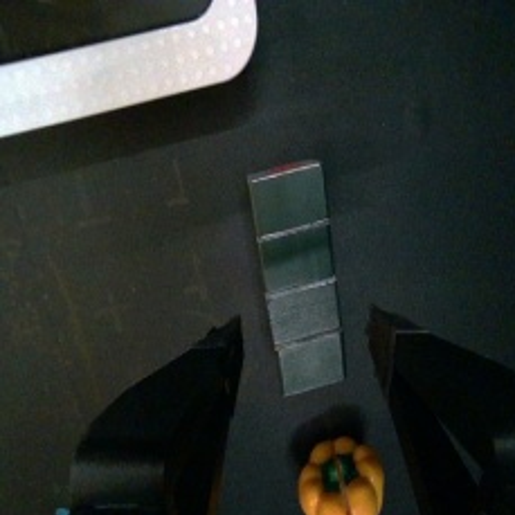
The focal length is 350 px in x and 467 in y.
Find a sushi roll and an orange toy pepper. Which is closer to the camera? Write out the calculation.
Sushi roll: pixel (295, 275), depth ≈ 17.7 cm
Orange toy pepper: pixel (338, 495), depth ≈ 20.7 cm
Comparison: 17.7 < 20.7
Closer: sushi roll
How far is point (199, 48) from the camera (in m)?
0.158
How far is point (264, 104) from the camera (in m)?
0.195
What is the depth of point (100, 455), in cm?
7.1
